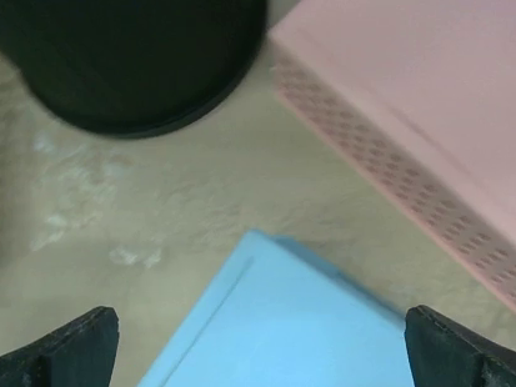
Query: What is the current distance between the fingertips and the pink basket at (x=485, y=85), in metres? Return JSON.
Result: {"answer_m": 0.236}
